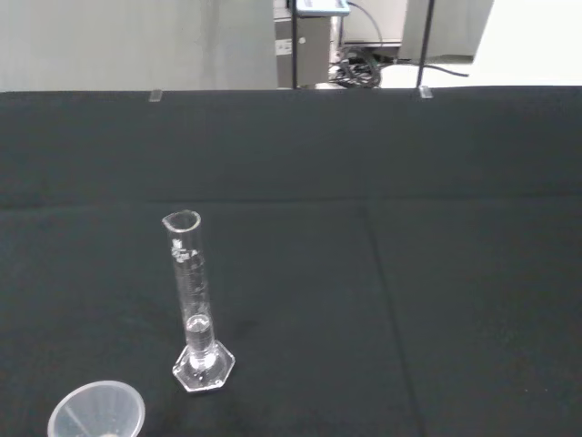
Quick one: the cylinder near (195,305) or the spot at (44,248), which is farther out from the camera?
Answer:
the spot at (44,248)
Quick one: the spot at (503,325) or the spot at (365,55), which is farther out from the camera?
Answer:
the spot at (365,55)
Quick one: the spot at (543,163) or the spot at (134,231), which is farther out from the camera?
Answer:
the spot at (543,163)
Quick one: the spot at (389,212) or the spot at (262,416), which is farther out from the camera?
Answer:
the spot at (389,212)
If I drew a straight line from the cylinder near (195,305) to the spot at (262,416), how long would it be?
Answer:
approximately 12.7 centimetres
